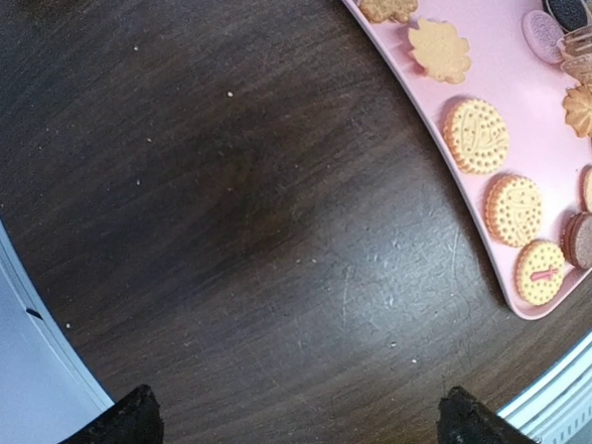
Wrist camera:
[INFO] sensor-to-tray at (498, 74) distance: 19.1 centimeters
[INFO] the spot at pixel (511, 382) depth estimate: 22.0 centimeters
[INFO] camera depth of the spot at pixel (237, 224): 19.3 centimeters
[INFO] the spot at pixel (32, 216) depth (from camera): 18.3 centimeters
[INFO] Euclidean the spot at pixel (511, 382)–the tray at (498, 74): 23.9 centimeters
